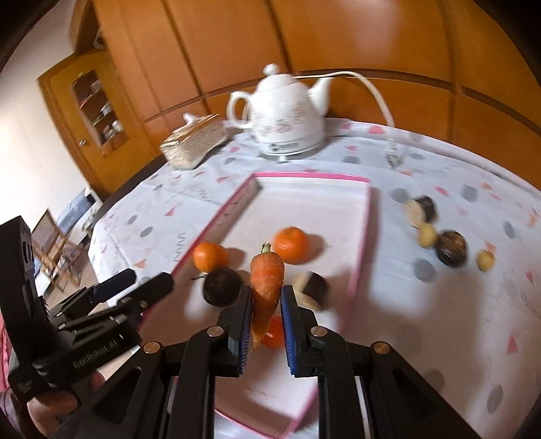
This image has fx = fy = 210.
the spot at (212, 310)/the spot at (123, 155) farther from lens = the spot at (123, 155)
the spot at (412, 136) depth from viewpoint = 31.0 cm
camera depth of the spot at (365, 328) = 15.6 cm
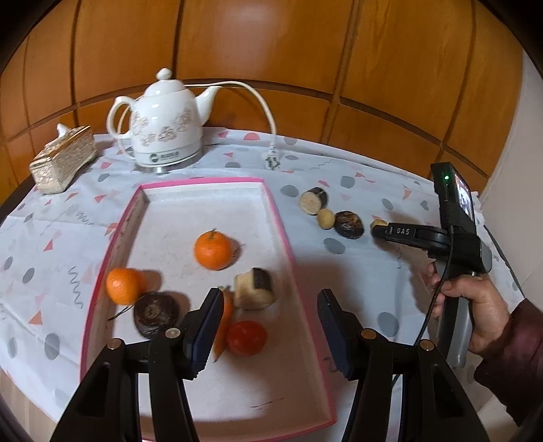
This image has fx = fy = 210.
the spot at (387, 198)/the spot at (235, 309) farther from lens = the spot at (387, 198)
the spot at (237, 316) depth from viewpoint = 17.6 cm
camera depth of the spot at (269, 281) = 17.6 cm
